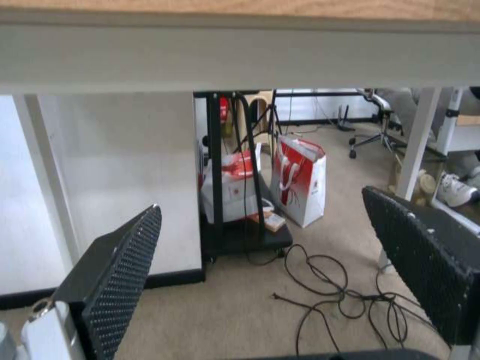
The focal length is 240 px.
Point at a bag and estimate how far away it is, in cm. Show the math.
Location: (299, 173)
Edge pixels: (271, 178), (325, 185)
Size in the image = √((325 − 271)² + (185 − 178)²) = 54 px
True size ≈ 30.4 cm
Distance from the camera = focal length × true size / size in the image = 240 × 30.4 / 54 = 135.1 cm
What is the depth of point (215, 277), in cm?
102.1
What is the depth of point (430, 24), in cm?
17.8
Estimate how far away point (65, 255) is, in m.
0.773
